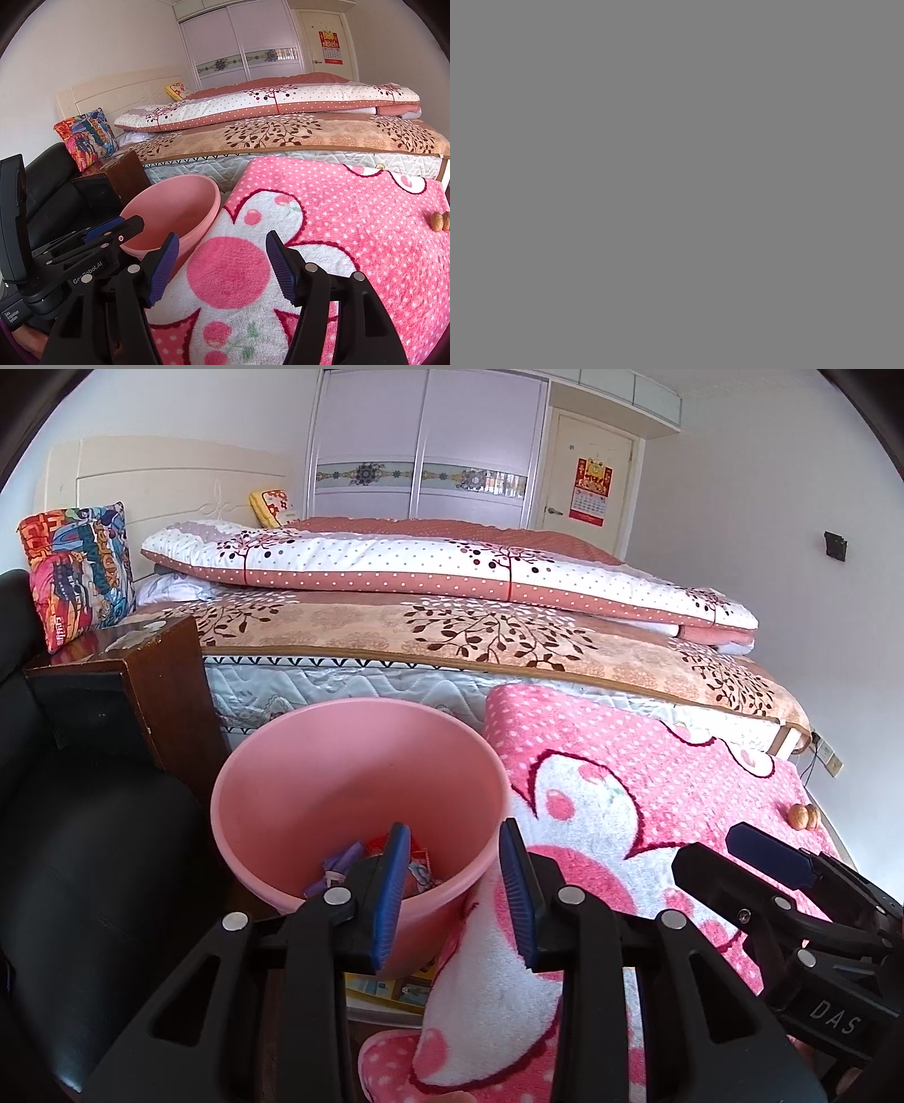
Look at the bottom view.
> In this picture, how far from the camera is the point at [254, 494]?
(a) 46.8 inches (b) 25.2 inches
a
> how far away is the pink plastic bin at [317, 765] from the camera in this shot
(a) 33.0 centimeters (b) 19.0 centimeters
a
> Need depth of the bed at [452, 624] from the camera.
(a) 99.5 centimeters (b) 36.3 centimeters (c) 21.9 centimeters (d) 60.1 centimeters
d
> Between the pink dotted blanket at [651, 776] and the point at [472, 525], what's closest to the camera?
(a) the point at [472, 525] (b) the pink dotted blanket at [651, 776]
b
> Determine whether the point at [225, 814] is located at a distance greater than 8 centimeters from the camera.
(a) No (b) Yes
b
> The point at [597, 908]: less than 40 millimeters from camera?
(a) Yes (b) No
b
